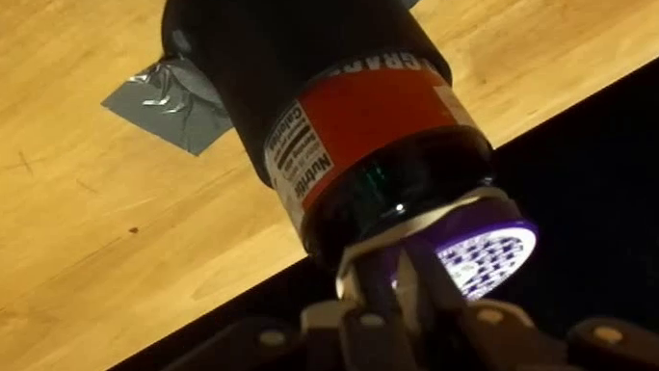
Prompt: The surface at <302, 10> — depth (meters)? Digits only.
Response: 0.243

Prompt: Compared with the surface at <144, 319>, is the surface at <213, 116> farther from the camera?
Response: no

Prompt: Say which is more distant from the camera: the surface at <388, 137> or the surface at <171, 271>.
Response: surface at <171, 271>

